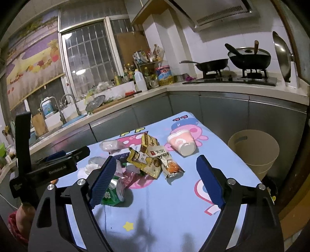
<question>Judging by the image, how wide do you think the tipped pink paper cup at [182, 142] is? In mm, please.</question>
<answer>Approx. 68 mm.</answer>
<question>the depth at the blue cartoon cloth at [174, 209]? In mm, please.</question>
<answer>Approx. 219 mm.</answer>
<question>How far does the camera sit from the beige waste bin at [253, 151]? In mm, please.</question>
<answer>Approx. 378 mm.</answer>
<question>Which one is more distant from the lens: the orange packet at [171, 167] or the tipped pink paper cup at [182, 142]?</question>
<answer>The tipped pink paper cup.</answer>
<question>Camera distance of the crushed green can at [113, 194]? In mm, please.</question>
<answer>Approx. 246 mm.</answer>
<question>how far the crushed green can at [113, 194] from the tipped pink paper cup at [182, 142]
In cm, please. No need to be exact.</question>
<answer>Approx. 25 cm.</answer>
